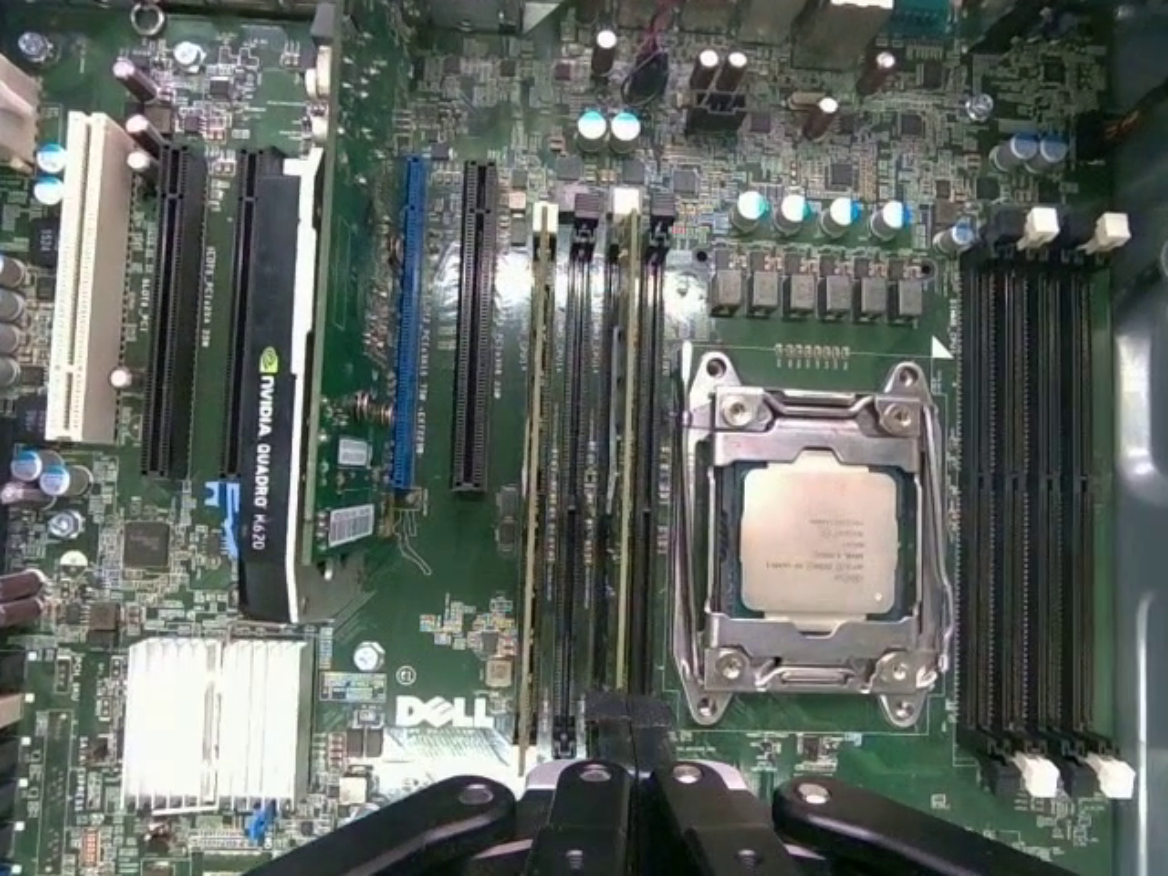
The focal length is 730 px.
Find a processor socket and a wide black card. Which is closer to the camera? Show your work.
Processor socket: at (818, 530), depth ≈ 19.7 cm
Wide black card: at (274, 365), depth ≈ 13.1 cm
Comparison: 13.1 < 19.7
Answer: wide black card
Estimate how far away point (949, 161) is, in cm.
21.3
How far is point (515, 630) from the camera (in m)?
0.20
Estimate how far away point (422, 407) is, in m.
0.20
